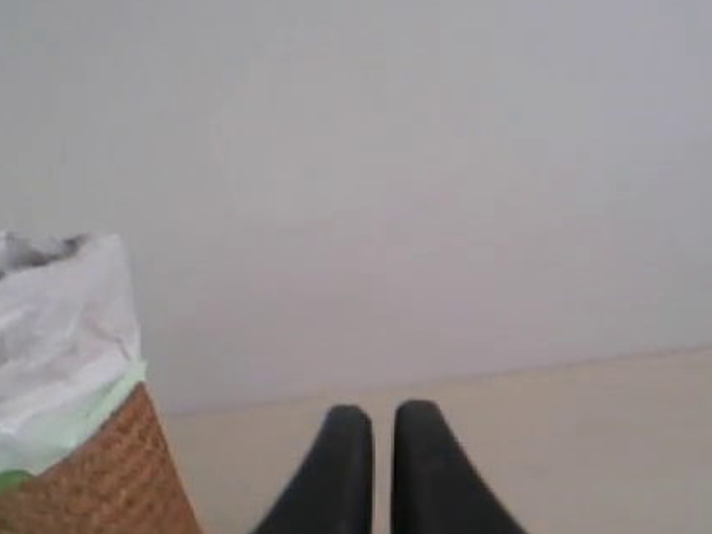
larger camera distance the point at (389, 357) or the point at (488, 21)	the point at (389, 357)
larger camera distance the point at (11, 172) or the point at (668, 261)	the point at (11, 172)
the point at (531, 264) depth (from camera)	674 mm
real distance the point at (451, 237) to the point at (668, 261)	169 mm
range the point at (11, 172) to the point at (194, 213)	175 mm
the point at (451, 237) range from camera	682 mm
